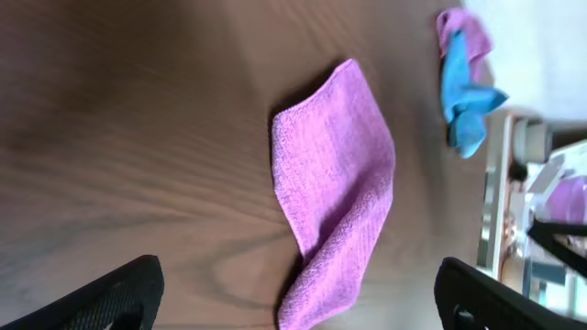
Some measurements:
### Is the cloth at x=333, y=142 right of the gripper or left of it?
Right

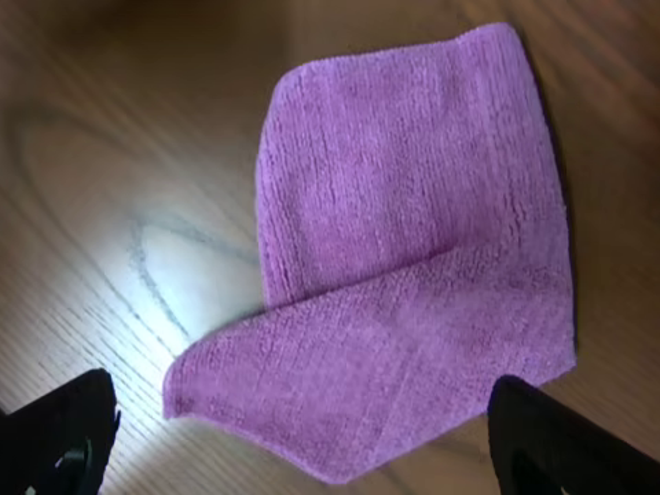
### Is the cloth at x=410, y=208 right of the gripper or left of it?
Right

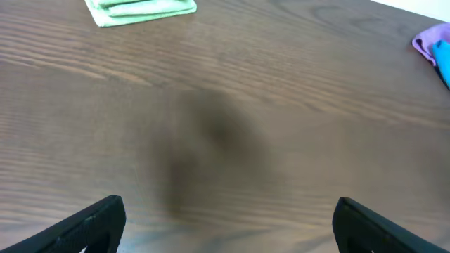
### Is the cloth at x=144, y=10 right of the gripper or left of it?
Left

